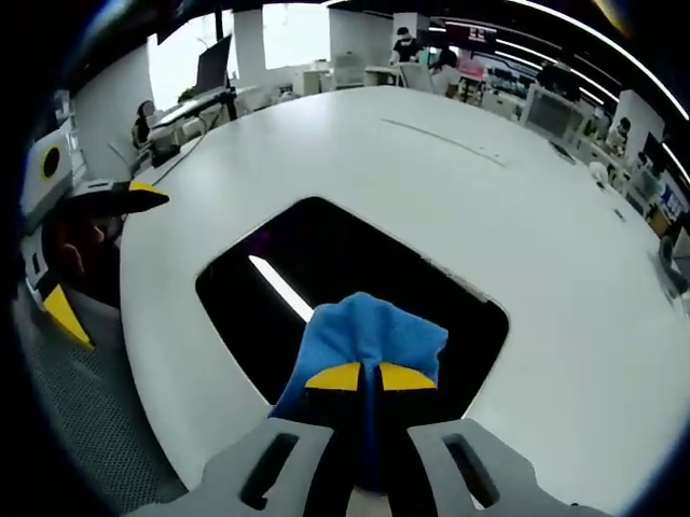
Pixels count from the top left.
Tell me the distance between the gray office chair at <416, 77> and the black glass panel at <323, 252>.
Approximately 206.4 centimetres

